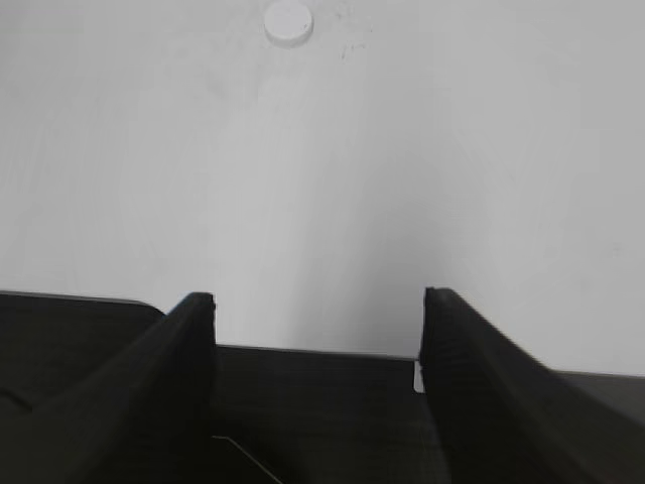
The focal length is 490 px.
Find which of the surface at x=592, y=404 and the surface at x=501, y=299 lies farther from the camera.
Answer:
surface at x=501, y=299
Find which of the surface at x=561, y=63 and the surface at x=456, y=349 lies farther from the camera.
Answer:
surface at x=561, y=63
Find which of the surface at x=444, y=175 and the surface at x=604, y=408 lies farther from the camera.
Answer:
surface at x=444, y=175
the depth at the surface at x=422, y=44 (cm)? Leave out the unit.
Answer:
38.2
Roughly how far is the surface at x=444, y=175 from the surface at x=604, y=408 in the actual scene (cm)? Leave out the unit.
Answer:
28.6
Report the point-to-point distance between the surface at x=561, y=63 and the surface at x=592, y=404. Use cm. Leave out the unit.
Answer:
36.6
